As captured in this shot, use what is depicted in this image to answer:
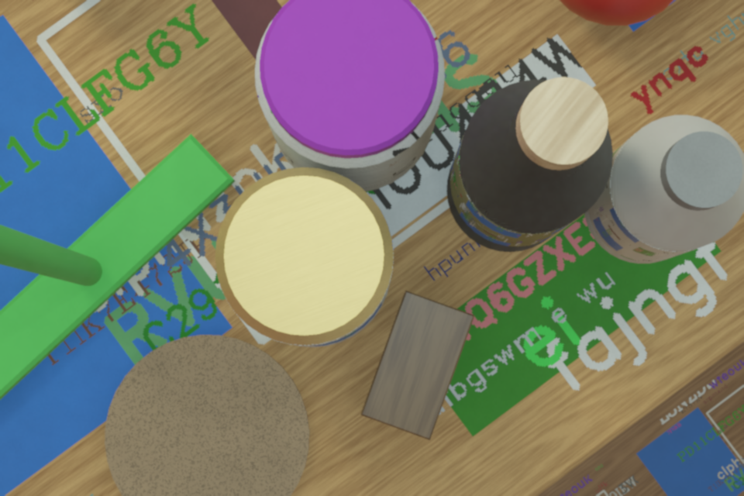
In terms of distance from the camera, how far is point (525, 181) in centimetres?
62.1

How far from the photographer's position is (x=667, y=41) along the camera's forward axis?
80.1 centimetres

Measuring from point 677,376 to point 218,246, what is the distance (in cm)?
24.1

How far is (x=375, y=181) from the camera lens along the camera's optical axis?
756mm

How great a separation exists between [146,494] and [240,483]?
45 mm

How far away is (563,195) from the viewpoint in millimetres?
631

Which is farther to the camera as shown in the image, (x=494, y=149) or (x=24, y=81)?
(x=24, y=81)

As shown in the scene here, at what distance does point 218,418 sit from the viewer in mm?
785

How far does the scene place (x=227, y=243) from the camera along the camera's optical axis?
68.4cm

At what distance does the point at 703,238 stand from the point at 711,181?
44mm

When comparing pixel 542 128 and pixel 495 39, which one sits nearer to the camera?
pixel 542 128

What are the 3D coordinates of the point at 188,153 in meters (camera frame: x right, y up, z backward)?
(-0.087, 0.045, -0.785)

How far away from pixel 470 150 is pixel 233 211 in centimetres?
10.5

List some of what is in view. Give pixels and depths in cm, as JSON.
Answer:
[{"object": "can", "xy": [304, 257], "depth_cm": 68.4}]

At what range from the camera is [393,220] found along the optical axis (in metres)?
0.80

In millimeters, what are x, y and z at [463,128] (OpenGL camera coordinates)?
(44, 58, -798)

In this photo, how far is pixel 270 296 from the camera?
0.68m

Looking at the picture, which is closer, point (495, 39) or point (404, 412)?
point (404, 412)
